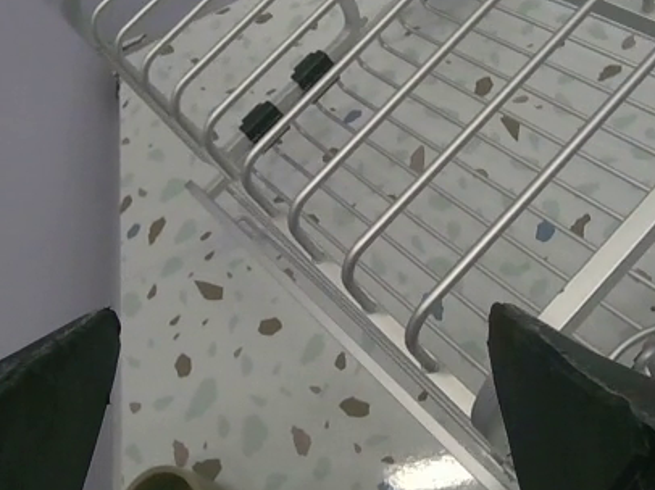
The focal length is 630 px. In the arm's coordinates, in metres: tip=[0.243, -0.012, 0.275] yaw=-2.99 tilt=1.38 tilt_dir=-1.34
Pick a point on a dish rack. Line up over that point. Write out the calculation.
Dish rack: pixel (534, 102)
Spot straight below the gripper: (501, 469)
Offset right in the image ≈ 0.058 m
Offset up in the image ≈ 0.253 m
Image right, in the arm's axes = (cos(yaw), sin(yaw)) = (cos(-2.99), sin(-2.99)) = (-0.989, -0.151)
Image up, in the arm's axes = (-sin(yaw), cos(yaw)) = (0.151, -0.989)
Move = offset right · image right + offset up · image up = 0.058 · (-0.989, -0.151) + 0.253 · (0.151, -0.989) = (-0.019, -0.259) m
Goal = tip + move = (0.243, -0.012) + (-0.019, -0.259) = (0.224, -0.271) m
Length of the move = √((-0.019)² + (-0.259)²) = 0.260 m
Already lined up (within 0.02 m)? 0.260 ≥ 0.02, so no
